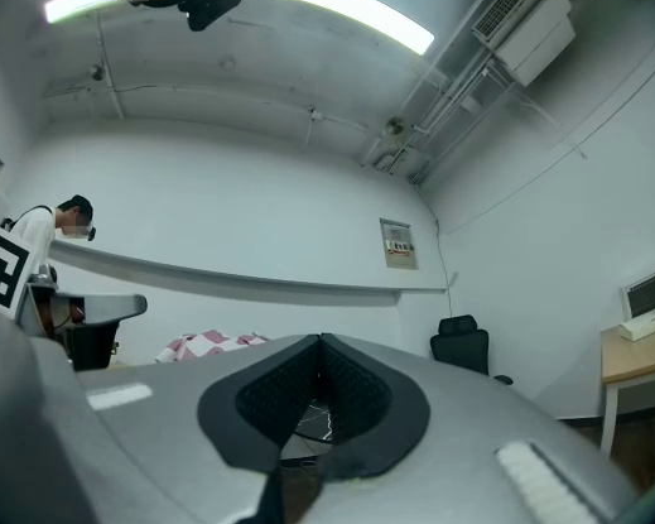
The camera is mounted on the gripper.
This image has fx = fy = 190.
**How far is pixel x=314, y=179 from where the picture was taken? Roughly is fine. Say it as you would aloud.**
One hundred seventy-five centimetres

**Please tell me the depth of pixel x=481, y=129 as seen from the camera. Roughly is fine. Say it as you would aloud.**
One hundred forty-eight centimetres

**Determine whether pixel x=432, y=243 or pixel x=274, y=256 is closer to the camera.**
Pixel x=274, y=256

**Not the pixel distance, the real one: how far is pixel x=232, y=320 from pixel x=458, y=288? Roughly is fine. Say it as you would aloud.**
Two hundred eighteen centimetres

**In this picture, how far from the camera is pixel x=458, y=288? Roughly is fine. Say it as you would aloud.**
One hundred eighty-six centimetres

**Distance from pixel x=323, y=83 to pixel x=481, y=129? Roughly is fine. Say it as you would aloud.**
One hundred seventy-nine centimetres

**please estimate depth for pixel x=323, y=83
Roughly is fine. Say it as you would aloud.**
One hundred forty-one centimetres

